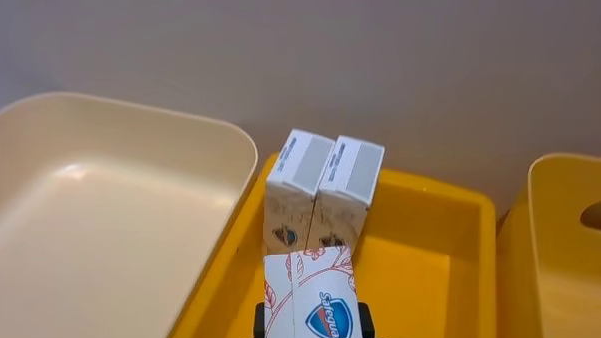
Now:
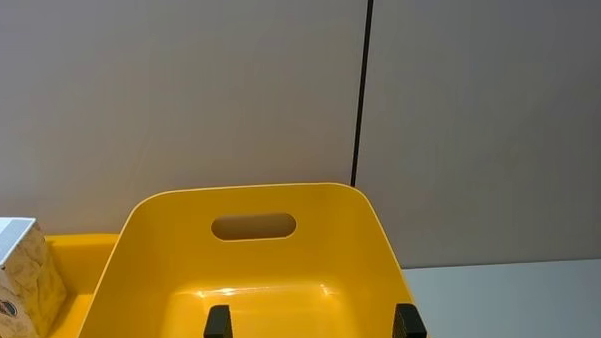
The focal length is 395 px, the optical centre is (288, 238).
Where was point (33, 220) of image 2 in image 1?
[383, 150]
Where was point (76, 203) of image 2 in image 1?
[422, 137]
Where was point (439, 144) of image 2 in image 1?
out of view
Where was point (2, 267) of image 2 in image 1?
[367, 207]
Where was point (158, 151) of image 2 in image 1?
[585, 99]
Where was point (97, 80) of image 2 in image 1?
out of view
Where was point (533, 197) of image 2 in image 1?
out of view
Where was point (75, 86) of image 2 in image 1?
out of view
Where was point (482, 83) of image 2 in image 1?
out of view
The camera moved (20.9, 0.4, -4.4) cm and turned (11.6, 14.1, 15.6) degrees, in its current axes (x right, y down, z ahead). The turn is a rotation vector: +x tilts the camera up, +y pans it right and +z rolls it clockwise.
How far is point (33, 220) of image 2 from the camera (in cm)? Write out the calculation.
Match in image 1: (383, 150)
Lens distortion: small
Corrected for the turn = (383, 150) rotated by (-11.6, -14.1, -15.6) degrees = (269, 224)
Parallax in x = 269 - 33 = 236 px
Pixels from centre = 269 - 288 = -19 px
Depth = (focal length * move right - pixels from centre * move ahead) / parallax = (395 * 20.9 - (-19) * (-4.4)) / 236 = (8255.5 - 83.6) / 236 = 8171.9 / 236 = 34.6 cm
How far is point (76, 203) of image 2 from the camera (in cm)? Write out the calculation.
Match in image 1: (422, 137)
Lens distortion: small
Corrected for the turn = (422, 137) rotated by (-11.6, -14.1, -15.6) degrees = (299, 204)
Parallax in x = 299 - 76 = 223 px
Pixels from centre = 299 - 288 = 11 px
Depth = (focal length * move right - pixels from centre * move ahead) / parallax = (395 * 20.9 - 11 * (-4.4)) / 223 = (8255.5 - (-48.4)) / 223 = 8303.9 / 223 = 37.2 cm
